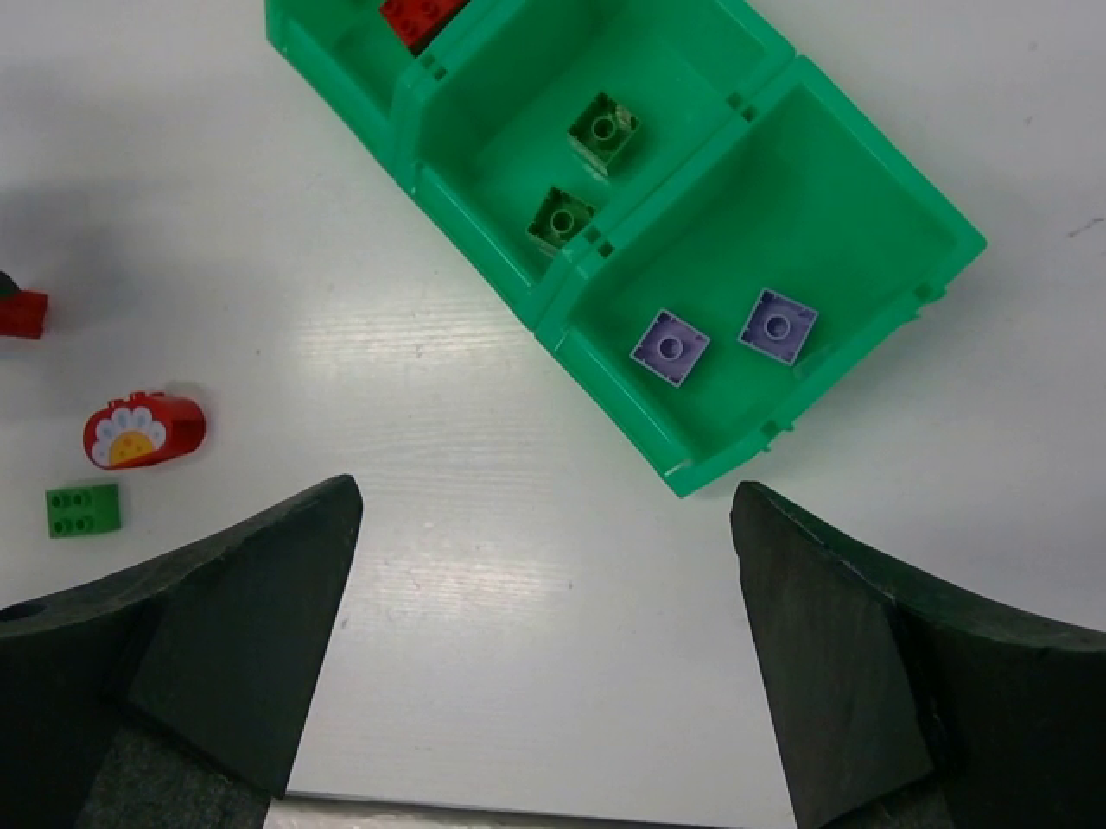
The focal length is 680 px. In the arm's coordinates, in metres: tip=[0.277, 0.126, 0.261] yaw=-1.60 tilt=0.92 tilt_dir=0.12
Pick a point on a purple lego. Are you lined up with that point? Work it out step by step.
Purple lego: at (669, 349)
Going straight down, the gripper lands at: (644, 457)
Gap right in the image ≈ 0.015 m
Gap up in the image ≈ 0.059 m
Image right, in the arm's axes = (cos(yaw), sin(yaw)) = (cos(-1.60), sin(-1.60)) = (-0.029, -1.000)
Image up, in the arm's axes = (-sin(yaw), cos(yaw)) = (1.000, -0.029)
Move = gap right × image right + gap up × image up = 0.015 × (-0.029, -1.000) + 0.059 × (1.000, -0.029) = (0.059, -0.017) m
Target = tip + move = (0.277, 0.126) + (0.059, -0.017) = (0.336, 0.109) m
Distance to move = √(0.059² + (-0.017)²) = 0.061 m
Lined up (within 0.02 m)? 0.061 ≥ 0.02, so no
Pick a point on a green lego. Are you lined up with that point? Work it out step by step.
Green lego: at (82, 510)
Going straight down, the gripper lands at: (644, 457)
Gap right in the image ≈ -0.359 m
Gap up in the image ≈ -0.037 m
Image right, in the arm's axes = (cos(yaw), sin(yaw)) = (cos(-1.60), sin(-1.60)) = (-0.029, -1.000)
Image up, in the arm's axes = (-sin(yaw), cos(yaw)) = (1.000, -0.029)
Move = gap right × image right + gap up × image up = -0.359 × (-0.029, -1.000) + (-0.037) × (1.000, -0.029) = (-0.027, 0.360) m
Target = tip + move = (0.277, 0.126) + (-0.027, 0.360) = (0.250, 0.486) m
Distance to move = √((-0.027)² + 0.360²) = 0.361 m
Lined up (within 0.02 m)? 0.361 ≥ 0.02, so no
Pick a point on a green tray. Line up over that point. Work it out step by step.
Green tray: at (757, 182)
Going straight down, the gripper lands at: (644, 457)
Gap right in the image ≈ 0.064 m
Gap up in the image ≈ 0.150 m
Image right, in the arm's axes = (cos(yaw), sin(yaw)) = (cos(-1.60), sin(-1.60)) = (-0.029, -1.000)
Image up, in the arm's axes = (-sin(yaw), cos(yaw)) = (1.000, -0.029)
Move = gap right × image right + gap up × image up = 0.064 × (-0.029, -1.000) + 0.150 × (1.000, -0.029) = (0.148, -0.068) m
Target = tip + move = (0.277, 0.126) + (0.148, -0.068) = (0.425, 0.058) m
Distance to move = √(0.148² + (-0.068)²) = 0.163 m
Lined up to begin with (within 0.02 m)? 0.163 ≥ 0.02, so no
